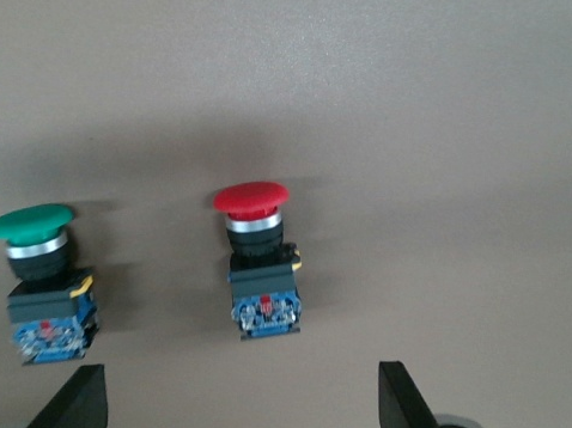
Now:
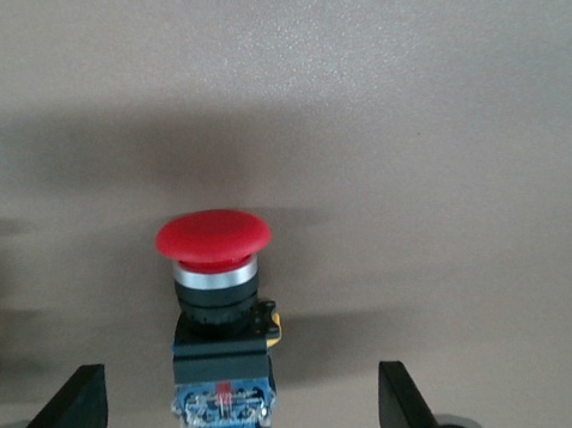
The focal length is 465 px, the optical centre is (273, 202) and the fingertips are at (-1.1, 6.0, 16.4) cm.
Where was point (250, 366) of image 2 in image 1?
[282, 283]
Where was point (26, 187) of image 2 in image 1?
[120, 177]
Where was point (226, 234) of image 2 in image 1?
[258, 195]
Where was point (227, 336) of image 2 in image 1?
[265, 263]
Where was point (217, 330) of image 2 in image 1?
[258, 260]
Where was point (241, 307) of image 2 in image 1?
[273, 244]
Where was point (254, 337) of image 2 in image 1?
[283, 263]
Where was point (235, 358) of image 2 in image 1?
[271, 279]
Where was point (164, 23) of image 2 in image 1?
[205, 58]
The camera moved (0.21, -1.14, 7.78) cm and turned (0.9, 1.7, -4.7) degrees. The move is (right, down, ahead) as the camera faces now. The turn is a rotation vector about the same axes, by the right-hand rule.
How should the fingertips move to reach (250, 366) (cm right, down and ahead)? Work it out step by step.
Same point in image 1: (282, 283)
Lens distortion: small
With the camera's turn undone = (282, 283) rotated by (-0.9, -1.7, 4.7) degrees = (261, 290)
Disparity in y = 290 - 366 = -76 px
Pixels from centre = 290 - 202 = 88 px
Depth = (focal length · move down - pixels from centre · move ahead) / disparity = (465 · (-1.14) - 88 · 7.78) / (-76) = (-530.1 - 684.64) / (-76) = -1214.74 / (-76) = 16.0 cm
Right of the camera = (x - centre x) · depth / focal length = (250 - 273) · 16.0 / 465 = -0.8 cm
Down from the camera = (y - centre y) · depth / focal length = (366 - 202) · 16.0 / 465 = 5.6 cm
From the fingertips = (right, down, depth) - fingertips = (-0.8, 5.6, 16.0) - (-1.1, 6.0, 16.4) = (0.3, -0.4, -0.4) cm
Between the fingers? yes
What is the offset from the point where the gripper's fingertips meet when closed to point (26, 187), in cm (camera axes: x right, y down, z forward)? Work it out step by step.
Same point in image 1: (120, 177)
Lens distortion: small
With the camera's turn undone = (120, 177) rotated by (-0.9, -1.7, 4.7) degrees = (107, 171)
Disparity in x = 107 - 26 = 81 px
Pixels from centre = 107 - 273 = -166 px
Depth = (focal length · move right - pixels from centre · move ahead) / disparity = (465 · 0.21 - (-166) · 7.78) / 81 = (97.65 - (-1291.48)) / 81 = 1389.13 / 81 = 17.1 cm
Right of the camera = (x - centre x) · depth / focal length = (26 - 273) · 17.1 / 465 = -9.1 cm
Down from the camera = (y - centre y) · depth / focal length = (187 - 202) · 17.1 / 465 = -0.6 cm
From the fingertips = (right, down, depth) - fingertips = (-9.1, -0.6, 17.1) - (-1.1, 6.0, 16.4) = (-8.0, -6.6, 0.7) cm
Between the fingers? no
